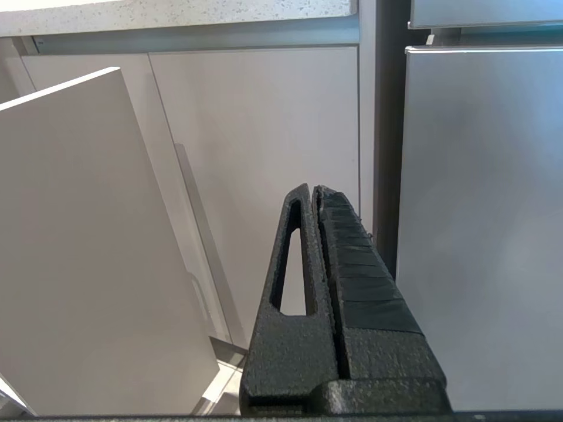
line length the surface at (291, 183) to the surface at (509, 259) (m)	0.290
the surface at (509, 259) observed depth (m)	0.365
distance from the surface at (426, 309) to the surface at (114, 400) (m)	0.486
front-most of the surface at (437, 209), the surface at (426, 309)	surface at (437, 209)
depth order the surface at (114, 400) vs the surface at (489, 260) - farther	surface at (114, 400)
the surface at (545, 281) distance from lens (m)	0.360
